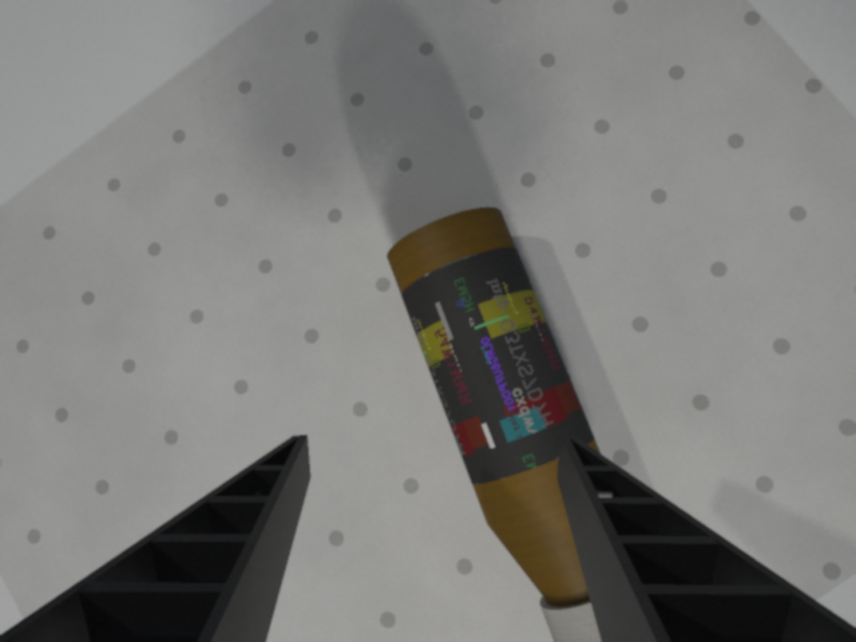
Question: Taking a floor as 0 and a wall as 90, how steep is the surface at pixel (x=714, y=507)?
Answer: 0 deg

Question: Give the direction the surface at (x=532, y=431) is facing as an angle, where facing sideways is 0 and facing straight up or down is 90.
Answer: 81 deg

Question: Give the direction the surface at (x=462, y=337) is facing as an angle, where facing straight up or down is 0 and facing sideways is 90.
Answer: 17 deg

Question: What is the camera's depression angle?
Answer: 80 deg

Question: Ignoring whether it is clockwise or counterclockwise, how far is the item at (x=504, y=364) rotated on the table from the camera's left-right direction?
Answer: 69 deg

